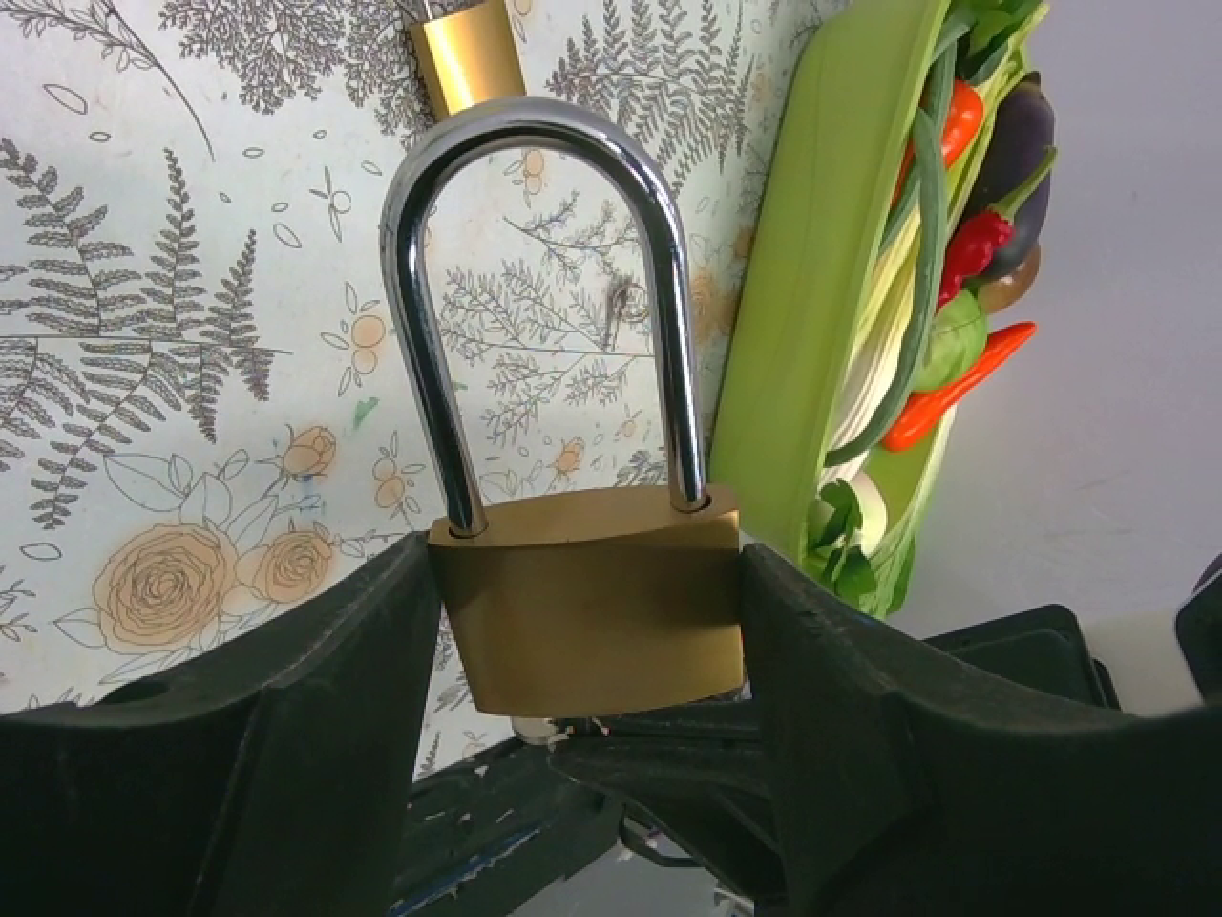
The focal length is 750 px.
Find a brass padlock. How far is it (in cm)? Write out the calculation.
Pixel: (592, 600)
Edge pixels: (427, 429), (694, 384)
Span in pixels = √((694 - 427)² + (429 - 384)²) = 271 px
True span ≈ 4.6 cm
Depth = focal length × true span / span in pixels = 750 × 4.6 / 271 = 12.7 cm
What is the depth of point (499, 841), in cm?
41.3
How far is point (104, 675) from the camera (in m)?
0.210
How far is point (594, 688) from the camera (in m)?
0.149
